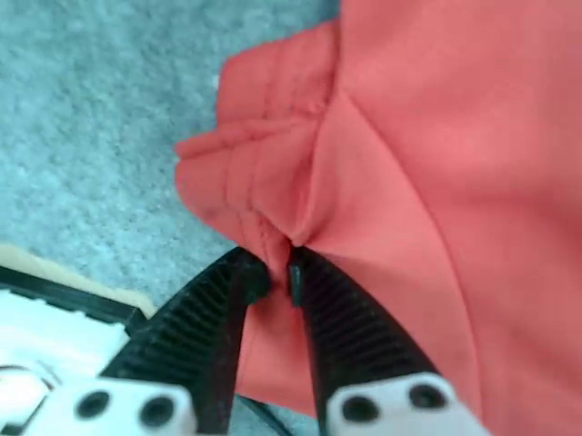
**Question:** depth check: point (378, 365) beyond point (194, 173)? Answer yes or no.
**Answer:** no

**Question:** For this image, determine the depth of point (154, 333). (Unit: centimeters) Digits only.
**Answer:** 9.3

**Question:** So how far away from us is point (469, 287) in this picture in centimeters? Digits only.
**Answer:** 11.5

